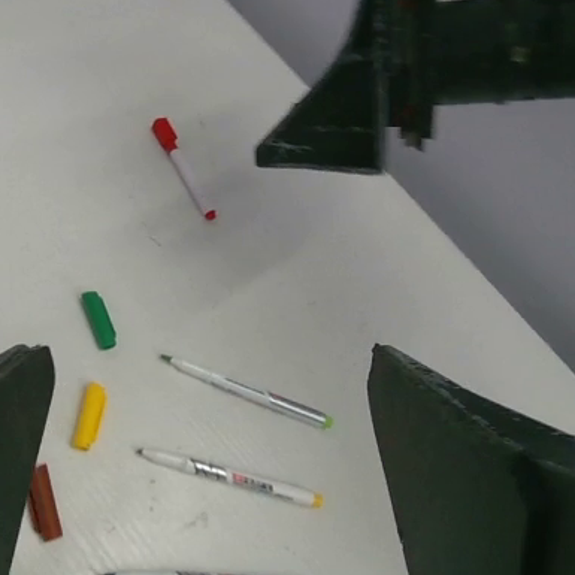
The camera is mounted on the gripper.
| side offset from the jaws to the yellow cylindrical cap at x=94, y=395 | 0.072 m left |
| fingertip approach offset of the yellow cylindrical cap at x=94, y=395 | 0.103 m |
| the red plastic cap at x=165, y=132 left-right offset relative to the gripper | 0.041 m left |
| estimated depth of the red plastic cap at x=165, y=132 | 0.510 m |
